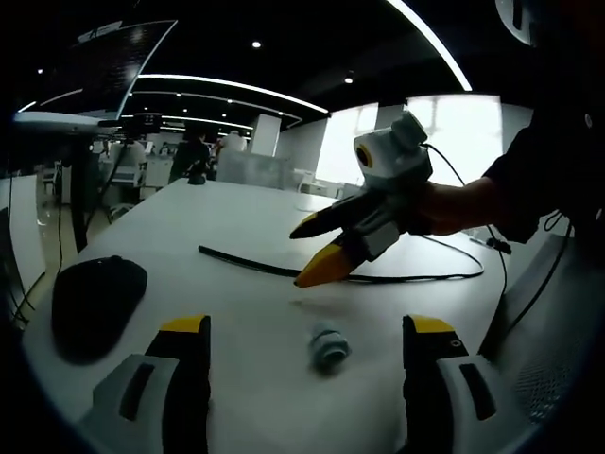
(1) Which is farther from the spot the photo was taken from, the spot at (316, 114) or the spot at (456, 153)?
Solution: The spot at (316, 114)
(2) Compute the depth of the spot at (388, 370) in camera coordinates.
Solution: About 0.11 metres
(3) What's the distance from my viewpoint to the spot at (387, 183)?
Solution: About 0.18 metres
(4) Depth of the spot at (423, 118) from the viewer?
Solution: About 2.40 metres
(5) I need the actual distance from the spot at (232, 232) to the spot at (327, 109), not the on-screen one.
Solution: About 5.20 metres
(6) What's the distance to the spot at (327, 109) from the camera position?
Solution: About 4.46 metres
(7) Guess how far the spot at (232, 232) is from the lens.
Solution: About 0.32 metres
